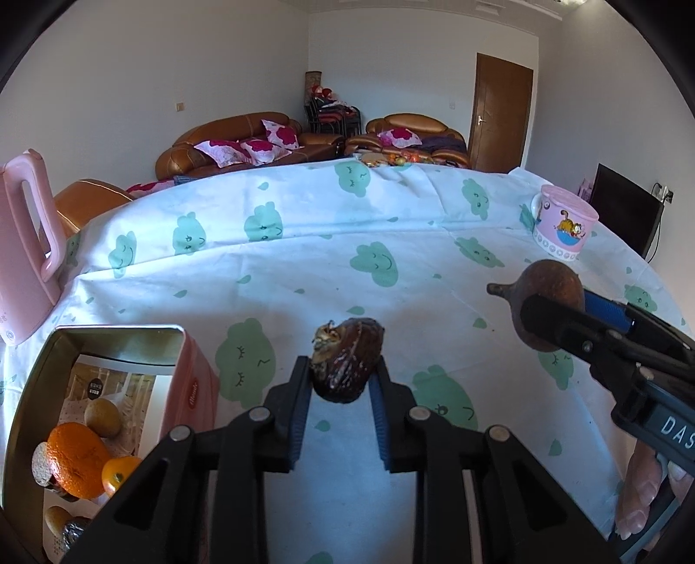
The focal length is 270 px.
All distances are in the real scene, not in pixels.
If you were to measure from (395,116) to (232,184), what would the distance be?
12.107ft

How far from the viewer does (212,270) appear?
0.791 feet

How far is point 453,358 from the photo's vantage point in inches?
6.63

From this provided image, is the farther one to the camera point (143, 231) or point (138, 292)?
point (143, 231)

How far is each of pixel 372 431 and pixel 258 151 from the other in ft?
8.020

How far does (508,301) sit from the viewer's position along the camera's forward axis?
118 millimetres

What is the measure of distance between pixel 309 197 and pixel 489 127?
416.8 cm

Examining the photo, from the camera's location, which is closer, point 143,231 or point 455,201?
point 143,231

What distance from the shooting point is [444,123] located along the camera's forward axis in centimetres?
308.0

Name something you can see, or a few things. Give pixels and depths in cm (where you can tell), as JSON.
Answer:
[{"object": "small dark wrinkled fruit", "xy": [348, 362], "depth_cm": 10.2}, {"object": "kiwi", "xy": [103, 418]}, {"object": "pink tin box", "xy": [191, 391], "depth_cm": 11.4}]

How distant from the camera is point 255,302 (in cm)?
20.7

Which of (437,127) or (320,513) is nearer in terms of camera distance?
(320,513)

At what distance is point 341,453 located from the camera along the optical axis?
4.82 inches

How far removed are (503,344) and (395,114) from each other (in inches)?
154.76

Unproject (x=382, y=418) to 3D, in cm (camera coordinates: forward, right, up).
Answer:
(8.1, 1.4, -4.0)

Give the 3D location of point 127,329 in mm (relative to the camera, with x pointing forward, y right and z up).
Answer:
(127, -134, -20)

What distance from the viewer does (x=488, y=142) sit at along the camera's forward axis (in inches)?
118.55

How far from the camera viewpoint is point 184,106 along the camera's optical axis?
5.598 ft
